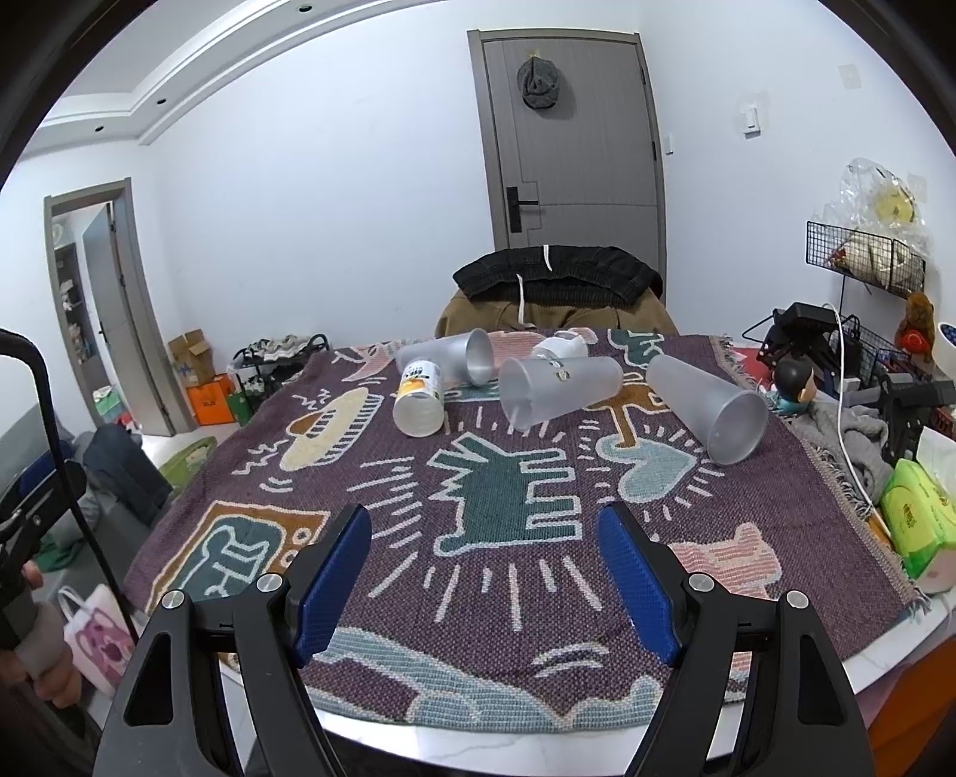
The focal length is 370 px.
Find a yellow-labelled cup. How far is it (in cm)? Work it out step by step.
Location: (420, 396)
Edges: (395, 398), (443, 398)
Apparent span = 443 − 395 = 48 px
True span ≈ 5.7 cm
Depth = focal length × true span ÷ apparent span = 370 × 5.7 ÷ 48 = 43.9 cm
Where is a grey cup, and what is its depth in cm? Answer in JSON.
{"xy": [452, 357], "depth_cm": 52.4}
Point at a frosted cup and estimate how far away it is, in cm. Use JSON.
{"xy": [708, 408], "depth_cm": 32.4}
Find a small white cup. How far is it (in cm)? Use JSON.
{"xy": [559, 345], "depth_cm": 50.5}
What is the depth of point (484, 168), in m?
1.499
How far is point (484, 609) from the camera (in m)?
0.240
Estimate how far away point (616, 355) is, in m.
0.598
